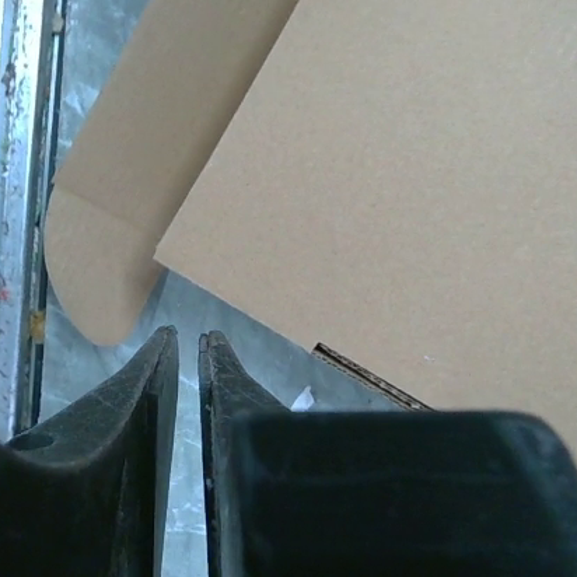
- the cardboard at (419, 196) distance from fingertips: 8.2 centimetres
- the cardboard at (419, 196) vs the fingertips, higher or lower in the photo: higher
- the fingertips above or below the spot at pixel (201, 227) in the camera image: below
